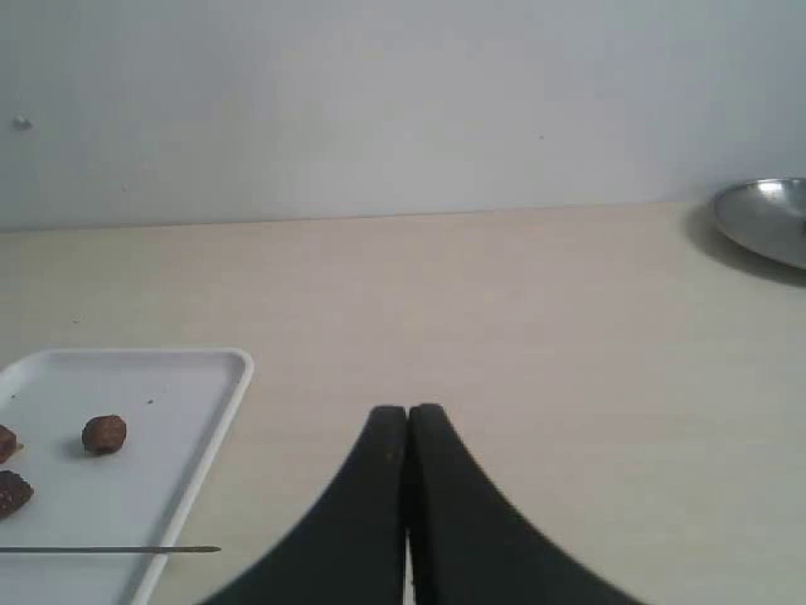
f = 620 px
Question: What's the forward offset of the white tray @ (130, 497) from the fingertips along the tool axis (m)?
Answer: About 0.199 metres along the axis.

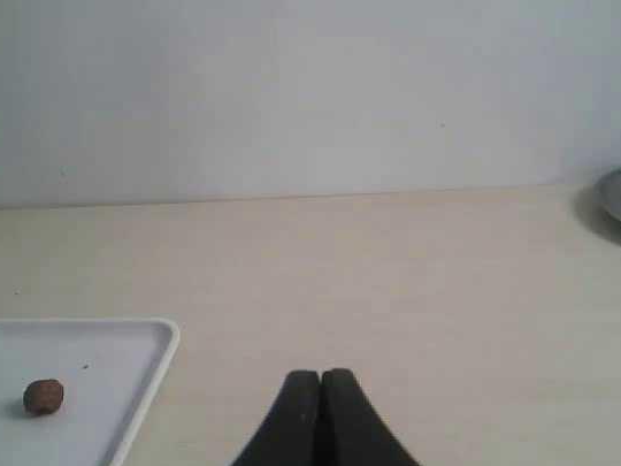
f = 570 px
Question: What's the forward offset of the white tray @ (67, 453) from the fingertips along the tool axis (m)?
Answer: About 0.199 metres along the axis.

